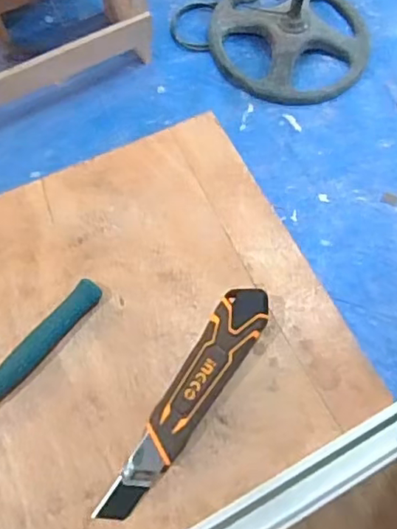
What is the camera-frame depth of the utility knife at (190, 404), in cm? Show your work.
Opposite edges: (257, 289), (116, 522)
Actual span across the line of sight ≈ 23.7 cm
Apparent span = √((257 − 116)² + (522 − 289)²) = 272 px
Focal length ≈ 570 px
Depth = focal length × actual span ÷ apparent span = 570 × 23.7 ÷ 272 = 49.7 cm
